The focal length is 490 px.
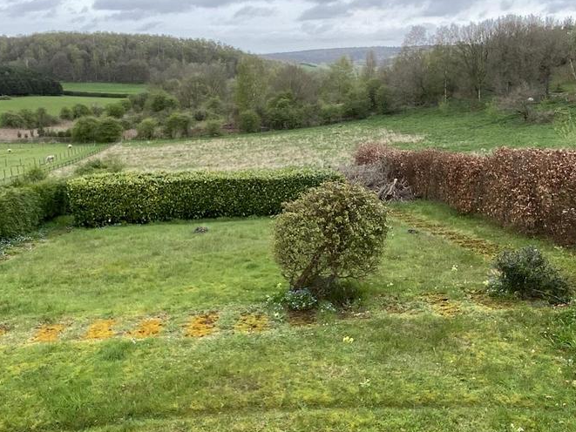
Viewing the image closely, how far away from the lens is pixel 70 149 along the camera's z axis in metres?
46.3

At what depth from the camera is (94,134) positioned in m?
53.0

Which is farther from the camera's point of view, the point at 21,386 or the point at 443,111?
the point at 443,111

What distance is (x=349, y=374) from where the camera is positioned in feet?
17.6

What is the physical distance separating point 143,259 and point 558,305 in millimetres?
8193

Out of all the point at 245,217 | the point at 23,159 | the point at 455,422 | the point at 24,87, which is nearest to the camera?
the point at 455,422

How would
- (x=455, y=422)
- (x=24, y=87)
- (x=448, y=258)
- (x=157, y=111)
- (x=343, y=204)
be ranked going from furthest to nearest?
(x=24, y=87), (x=157, y=111), (x=448, y=258), (x=343, y=204), (x=455, y=422)

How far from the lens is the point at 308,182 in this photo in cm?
1647

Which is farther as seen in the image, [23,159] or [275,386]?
[23,159]

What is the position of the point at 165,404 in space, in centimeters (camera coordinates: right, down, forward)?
(-121, 186, 498)

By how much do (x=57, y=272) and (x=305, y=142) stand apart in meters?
34.1

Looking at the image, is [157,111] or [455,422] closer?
[455,422]

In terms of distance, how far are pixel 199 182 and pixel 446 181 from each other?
315 inches

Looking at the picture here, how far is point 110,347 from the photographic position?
6162 millimetres

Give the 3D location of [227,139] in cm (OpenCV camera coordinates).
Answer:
(-602, -773, 4956)

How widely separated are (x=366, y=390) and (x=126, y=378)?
257cm

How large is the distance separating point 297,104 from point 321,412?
181 ft

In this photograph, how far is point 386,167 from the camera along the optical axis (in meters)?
18.7

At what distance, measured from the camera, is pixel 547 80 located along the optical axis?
153 ft

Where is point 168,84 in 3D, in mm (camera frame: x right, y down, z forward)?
(-17363, -19207, 71752)

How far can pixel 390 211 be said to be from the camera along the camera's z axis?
1589cm

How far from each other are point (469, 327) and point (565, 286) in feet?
6.53

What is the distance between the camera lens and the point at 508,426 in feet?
14.4
